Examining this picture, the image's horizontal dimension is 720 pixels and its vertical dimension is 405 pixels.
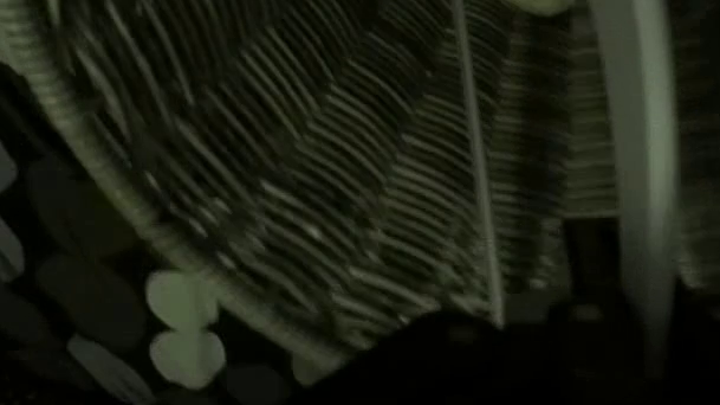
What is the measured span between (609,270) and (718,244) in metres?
0.168

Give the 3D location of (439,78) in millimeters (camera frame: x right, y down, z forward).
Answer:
(31, -48, 332)

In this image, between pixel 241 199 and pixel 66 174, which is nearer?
pixel 241 199

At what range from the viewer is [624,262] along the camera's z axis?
0.137 meters

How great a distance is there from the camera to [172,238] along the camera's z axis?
0.734ft

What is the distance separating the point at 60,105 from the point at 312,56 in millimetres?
106

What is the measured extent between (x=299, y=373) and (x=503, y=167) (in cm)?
35.4

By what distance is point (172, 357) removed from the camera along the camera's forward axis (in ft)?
2.167

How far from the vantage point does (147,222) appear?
0.221 meters

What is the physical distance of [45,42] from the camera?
7.97 inches

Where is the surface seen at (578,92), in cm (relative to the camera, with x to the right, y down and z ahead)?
(9.1, -4.6, 35.4)

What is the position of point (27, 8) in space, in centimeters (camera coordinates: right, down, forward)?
(-7.3, -4.3, 19.8)

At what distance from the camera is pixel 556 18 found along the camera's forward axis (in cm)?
38.3

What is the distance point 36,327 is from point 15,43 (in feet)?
1.788

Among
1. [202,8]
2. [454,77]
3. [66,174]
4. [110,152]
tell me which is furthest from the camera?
[66,174]

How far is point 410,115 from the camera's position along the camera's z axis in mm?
312

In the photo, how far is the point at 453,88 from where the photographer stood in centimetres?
33.2

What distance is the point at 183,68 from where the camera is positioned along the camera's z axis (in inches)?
9.63

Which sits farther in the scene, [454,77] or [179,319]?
[179,319]

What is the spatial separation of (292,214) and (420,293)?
4.5cm

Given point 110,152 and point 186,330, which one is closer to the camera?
point 110,152

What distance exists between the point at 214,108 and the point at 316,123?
4.1cm

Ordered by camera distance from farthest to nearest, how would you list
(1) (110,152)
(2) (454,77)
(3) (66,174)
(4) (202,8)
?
1. (3) (66,174)
2. (2) (454,77)
3. (4) (202,8)
4. (1) (110,152)
